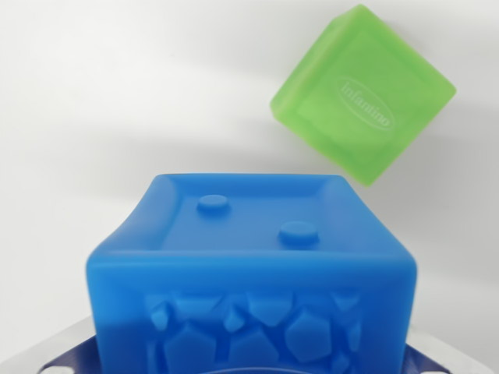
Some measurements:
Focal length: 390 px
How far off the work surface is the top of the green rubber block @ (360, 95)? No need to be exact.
about 5 cm
